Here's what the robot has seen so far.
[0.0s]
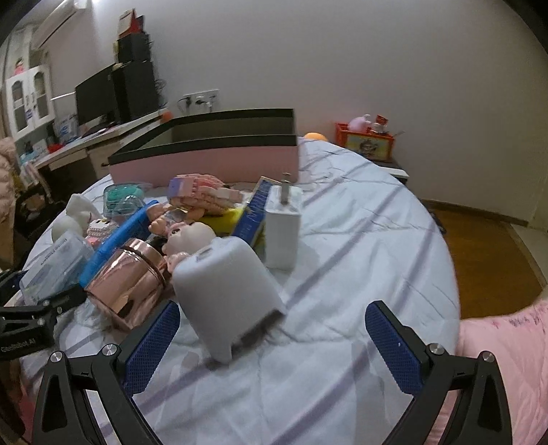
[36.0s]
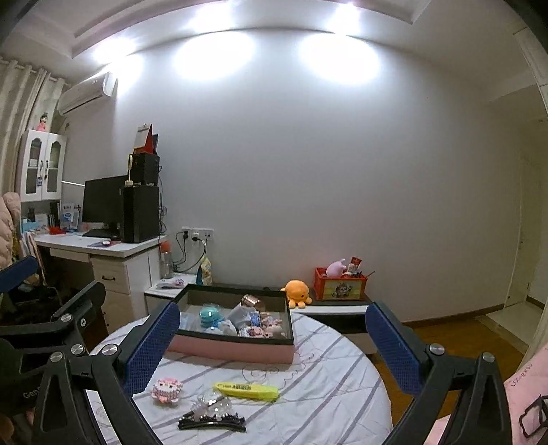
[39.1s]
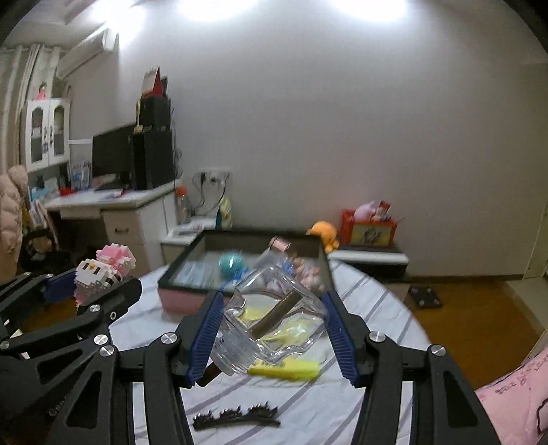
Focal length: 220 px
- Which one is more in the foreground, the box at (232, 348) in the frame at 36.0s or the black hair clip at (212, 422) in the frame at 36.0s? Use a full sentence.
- When the box at (232, 348) in the frame at 36.0s and the black hair clip at (212, 422) in the frame at 36.0s are compared by distance to the camera, the closer is the black hair clip.
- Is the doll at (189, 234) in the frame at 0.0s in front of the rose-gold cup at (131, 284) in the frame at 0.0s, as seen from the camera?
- no
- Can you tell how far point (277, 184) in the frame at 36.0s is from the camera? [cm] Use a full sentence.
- Along the camera's viewing axis, point (277, 184) in the frame at 36.0s is 149.1 centimeters out.
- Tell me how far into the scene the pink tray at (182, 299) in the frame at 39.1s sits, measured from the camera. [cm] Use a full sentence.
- The camera is separated from the pink tray at (182, 299) in the frame at 39.1s by 30.7 centimeters.
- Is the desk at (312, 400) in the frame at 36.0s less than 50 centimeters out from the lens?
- yes
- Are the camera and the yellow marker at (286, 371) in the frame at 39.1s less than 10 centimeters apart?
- no
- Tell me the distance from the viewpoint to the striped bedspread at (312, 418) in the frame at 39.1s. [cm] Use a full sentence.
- As far as I can tell, the striped bedspread at (312, 418) in the frame at 39.1s is 16.4 centimeters from the camera.
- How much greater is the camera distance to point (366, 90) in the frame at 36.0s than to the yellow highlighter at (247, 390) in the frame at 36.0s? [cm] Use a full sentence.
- The depth of point (366, 90) in the frame at 36.0s minus the depth of the yellow highlighter at (247, 390) in the frame at 36.0s comes out to 115.6 centimeters.
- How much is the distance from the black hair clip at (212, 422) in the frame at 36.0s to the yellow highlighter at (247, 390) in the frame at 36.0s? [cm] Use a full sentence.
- Measured in 3D, the distance from the black hair clip at (212, 422) in the frame at 36.0s to the yellow highlighter at (247, 390) in the frame at 36.0s is 8.1 centimeters.
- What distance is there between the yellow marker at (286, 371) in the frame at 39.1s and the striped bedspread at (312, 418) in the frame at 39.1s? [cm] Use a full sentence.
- distance from the yellow marker at (286, 371) in the frame at 39.1s to the striped bedspread at (312, 418) in the frame at 39.1s is roughly 6.8 centimeters
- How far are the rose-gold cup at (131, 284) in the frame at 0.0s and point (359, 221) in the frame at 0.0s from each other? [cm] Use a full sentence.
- distance from the rose-gold cup at (131, 284) in the frame at 0.0s to point (359, 221) in the frame at 0.0s is roughly 19.5 centimeters
